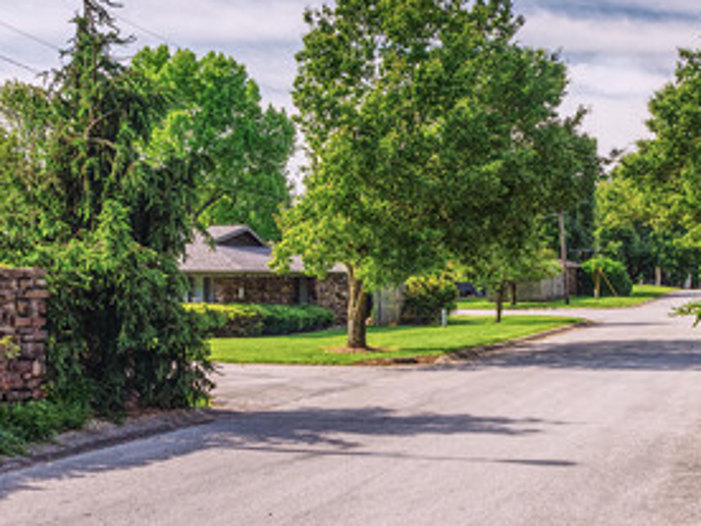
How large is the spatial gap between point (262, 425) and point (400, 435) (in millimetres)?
2030

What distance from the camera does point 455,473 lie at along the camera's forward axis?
331 inches

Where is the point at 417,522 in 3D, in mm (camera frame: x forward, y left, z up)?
(6623, -503, -1916)

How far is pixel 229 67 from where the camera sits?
48875 mm

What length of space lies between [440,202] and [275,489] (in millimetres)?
15259

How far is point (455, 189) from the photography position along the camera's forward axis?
859 inches

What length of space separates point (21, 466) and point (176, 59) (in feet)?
138

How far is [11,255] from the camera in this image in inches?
486

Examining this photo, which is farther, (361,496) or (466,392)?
(466,392)

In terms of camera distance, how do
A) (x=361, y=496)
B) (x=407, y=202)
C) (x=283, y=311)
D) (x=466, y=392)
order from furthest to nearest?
1. (x=283, y=311)
2. (x=407, y=202)
3. (x=466, y=392)
4. (x=361, y=496)

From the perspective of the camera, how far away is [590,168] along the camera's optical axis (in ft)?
85.6

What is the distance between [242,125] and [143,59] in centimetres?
587

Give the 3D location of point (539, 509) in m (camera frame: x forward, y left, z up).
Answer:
(6.94, -1.49, -1.93)

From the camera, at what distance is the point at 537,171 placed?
24140 mm

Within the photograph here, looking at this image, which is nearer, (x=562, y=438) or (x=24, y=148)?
(x=562, y=438)

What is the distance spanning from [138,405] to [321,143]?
12.0 m

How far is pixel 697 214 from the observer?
66.7 feet

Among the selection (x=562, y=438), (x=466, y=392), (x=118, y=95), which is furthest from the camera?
(x=466, y=392)

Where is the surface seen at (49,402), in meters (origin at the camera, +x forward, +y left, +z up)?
(11.09, 3.54, -1.67)

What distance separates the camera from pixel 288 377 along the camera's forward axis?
1814 cm

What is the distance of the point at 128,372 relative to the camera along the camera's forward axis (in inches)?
494

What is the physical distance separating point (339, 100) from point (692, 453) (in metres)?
15.9

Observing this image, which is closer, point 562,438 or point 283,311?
point 562,438
